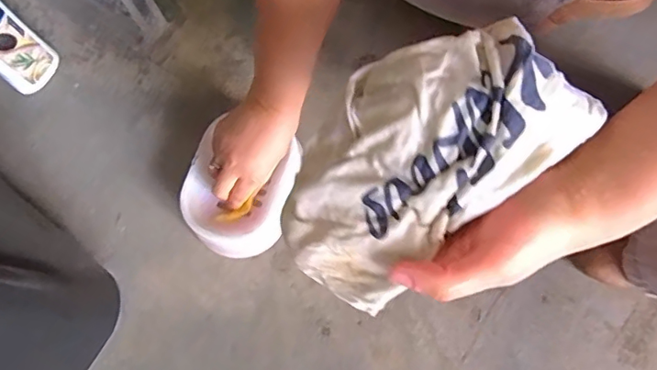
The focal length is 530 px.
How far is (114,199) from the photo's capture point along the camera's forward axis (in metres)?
0.650

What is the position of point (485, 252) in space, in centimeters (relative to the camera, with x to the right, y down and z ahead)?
(8.1, 3.5, 27.2)

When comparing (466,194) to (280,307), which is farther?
(280,307)

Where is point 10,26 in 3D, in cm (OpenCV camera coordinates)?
(-36.5, -18.3, 60.6)

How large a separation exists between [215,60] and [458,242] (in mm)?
501

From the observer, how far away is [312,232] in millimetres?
301

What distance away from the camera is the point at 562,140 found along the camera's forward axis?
279 millimetres

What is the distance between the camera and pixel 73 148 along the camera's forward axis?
66.6 cm

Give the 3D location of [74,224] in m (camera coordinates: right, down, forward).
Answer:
(-0.307, 0.047, 0.646)

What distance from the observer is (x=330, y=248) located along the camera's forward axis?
29.2cm

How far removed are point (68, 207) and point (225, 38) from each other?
0.958ft

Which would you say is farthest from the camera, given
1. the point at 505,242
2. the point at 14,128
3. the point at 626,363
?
the point at 14,128

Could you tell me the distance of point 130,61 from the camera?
2.303ft

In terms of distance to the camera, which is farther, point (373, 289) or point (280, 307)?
point (280, 307)

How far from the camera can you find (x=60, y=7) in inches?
28.94

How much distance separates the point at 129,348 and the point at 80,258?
12.1 centimetres

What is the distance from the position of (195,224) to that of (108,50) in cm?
29.8

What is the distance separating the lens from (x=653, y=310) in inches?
22.73

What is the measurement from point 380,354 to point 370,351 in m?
0.012

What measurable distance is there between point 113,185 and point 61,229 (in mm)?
77

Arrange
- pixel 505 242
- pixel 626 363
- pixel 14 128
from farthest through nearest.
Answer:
pixel 14 128, pixel 626 363, pixel 505 242

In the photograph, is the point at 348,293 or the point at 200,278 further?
the point at 200,278

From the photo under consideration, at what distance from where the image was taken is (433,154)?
0.894 ft
